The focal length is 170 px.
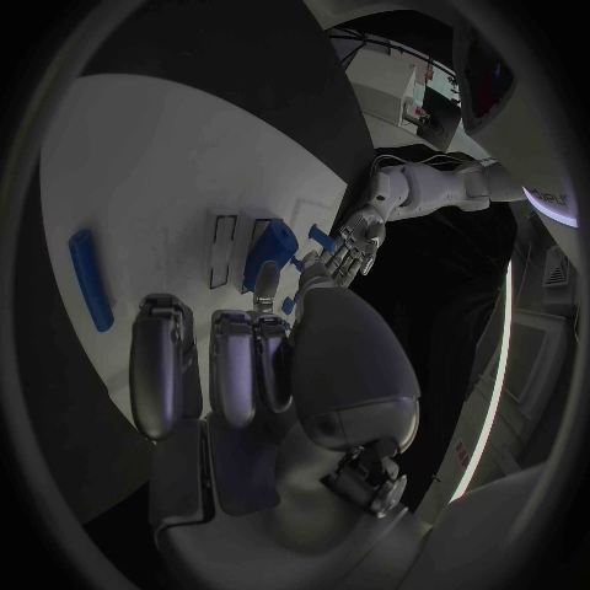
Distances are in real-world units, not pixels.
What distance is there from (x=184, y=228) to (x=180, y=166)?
0.115ft

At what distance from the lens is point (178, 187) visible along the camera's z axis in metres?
0.08

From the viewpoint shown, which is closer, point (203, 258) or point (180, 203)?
point (180, 203)

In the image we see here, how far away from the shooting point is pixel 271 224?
0.15 meters

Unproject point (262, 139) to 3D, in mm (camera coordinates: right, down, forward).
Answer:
(-24, -103, 113)

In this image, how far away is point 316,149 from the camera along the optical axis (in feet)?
0.56

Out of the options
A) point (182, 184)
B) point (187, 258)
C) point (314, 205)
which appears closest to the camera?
point (182, 184)

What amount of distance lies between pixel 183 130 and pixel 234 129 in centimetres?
3.7

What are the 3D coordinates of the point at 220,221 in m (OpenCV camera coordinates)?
(-0.058, -0.047, 0.122)

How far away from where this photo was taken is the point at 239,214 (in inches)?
5.26

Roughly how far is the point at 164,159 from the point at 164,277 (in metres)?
0.07

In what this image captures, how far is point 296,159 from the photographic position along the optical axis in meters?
0.15

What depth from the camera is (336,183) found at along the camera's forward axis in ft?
0.82

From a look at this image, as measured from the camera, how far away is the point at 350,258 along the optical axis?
34.7 centimetres

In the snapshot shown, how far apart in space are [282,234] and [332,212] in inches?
7.19

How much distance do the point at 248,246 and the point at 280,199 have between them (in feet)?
0.18

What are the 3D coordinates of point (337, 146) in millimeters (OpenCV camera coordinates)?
(68, -174, 202)

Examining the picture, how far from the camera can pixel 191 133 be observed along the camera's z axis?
0.233 ft

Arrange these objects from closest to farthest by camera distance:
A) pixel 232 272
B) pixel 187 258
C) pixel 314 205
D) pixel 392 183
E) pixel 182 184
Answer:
pixel 182 184, pixel 187 258, pixel 232 272, pixel 314 205, pixel 392 183

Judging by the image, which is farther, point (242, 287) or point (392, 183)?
point (392, 183)

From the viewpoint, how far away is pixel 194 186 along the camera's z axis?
91 mm

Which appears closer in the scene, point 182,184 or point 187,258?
point 182,184

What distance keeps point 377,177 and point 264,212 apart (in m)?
0.27
